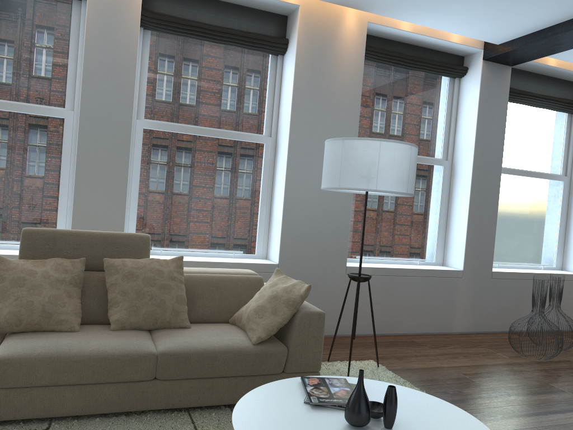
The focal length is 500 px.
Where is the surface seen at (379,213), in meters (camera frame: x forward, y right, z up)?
(5.23, 0.98, 0.02)

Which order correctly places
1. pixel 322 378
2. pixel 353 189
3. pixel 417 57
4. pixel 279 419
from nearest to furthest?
pixel 279 419
pixel 322 378
pixel 353 189
pixel 417 57

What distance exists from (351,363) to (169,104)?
2708mm

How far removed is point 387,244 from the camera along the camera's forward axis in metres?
5.29

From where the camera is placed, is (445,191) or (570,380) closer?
(570,380)

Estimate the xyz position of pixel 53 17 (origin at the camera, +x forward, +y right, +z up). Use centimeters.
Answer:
(407, -191, 162)

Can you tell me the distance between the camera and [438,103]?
5.48m

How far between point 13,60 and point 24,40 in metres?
0.19

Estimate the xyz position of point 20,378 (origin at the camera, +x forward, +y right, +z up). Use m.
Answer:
(2.45, -1.31, -0.81)

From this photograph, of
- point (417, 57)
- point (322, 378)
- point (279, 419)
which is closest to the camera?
point (279, 419)

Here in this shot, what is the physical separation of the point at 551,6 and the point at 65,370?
4.37 m

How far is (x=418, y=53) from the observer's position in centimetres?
525

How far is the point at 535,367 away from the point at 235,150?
3.26m

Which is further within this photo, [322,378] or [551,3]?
[551,3]

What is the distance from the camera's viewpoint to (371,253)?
5225 mm

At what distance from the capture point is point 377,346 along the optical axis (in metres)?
4.52

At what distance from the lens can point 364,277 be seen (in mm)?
3691

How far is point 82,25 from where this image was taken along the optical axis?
411cm

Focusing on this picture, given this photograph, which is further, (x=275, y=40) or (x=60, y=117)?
(x=275, y=40)

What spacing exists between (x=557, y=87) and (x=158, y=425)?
19.0 feet

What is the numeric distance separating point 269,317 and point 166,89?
95.5 inches

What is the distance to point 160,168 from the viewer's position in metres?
4.40

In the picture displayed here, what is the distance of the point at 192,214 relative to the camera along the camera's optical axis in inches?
178
